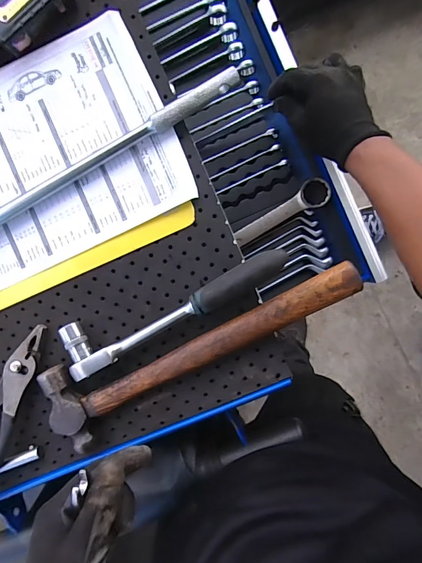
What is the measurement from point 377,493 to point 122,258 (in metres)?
0.317

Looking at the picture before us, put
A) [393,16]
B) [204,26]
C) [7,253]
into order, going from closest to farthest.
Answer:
1. [7,253]
2. [204,26]
3. [393,16]

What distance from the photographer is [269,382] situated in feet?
1.227

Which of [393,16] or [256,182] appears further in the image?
[393,16]

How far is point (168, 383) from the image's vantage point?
15.05 inches

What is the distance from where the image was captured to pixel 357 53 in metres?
1.281

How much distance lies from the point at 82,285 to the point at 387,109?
1340 mm

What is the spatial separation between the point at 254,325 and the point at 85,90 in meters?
0.298

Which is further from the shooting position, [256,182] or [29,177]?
[256,182]

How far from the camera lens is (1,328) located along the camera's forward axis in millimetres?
394

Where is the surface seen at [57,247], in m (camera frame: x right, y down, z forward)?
(-0.163, -0.036, 0.382)

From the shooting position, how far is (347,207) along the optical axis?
1.598ft

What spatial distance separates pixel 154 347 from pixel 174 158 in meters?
0.199

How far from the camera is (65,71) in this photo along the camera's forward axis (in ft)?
1.232

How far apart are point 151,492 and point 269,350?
0.700ft

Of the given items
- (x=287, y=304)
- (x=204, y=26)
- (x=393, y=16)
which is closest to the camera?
(x=287, y=304)

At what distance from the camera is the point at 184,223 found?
377 millimetres

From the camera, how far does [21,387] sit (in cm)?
37.7

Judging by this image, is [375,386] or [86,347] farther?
[375,386]

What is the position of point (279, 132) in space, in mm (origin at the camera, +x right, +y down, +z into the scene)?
(99, -217, 526)

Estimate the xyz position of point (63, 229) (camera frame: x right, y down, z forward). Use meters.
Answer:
(-0.155, -0.055, 0.381)

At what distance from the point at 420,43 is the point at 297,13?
42.7 cm

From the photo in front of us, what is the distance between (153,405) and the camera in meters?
0.385
